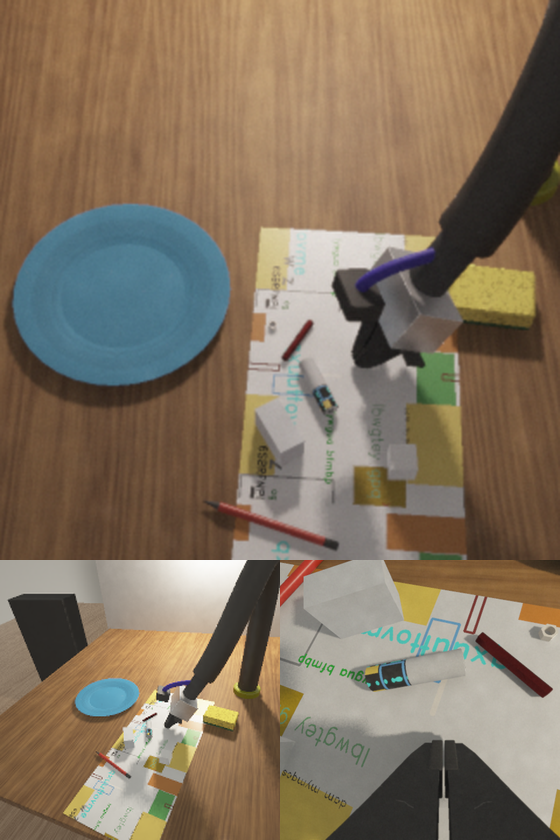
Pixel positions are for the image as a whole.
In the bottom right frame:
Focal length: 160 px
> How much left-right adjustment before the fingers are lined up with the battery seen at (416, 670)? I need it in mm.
Best guess: 17mm left.
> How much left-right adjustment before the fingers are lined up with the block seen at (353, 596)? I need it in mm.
Best guess: 59mm left.
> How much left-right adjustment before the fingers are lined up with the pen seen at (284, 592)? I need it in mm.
Best guess: 151mm left.
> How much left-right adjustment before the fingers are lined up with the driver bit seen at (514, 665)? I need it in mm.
Best guess: 45mm right.
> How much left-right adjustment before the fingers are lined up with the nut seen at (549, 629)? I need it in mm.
Best guess: 73mm right.
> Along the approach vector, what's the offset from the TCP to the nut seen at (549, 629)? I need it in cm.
4.0cm ahead.
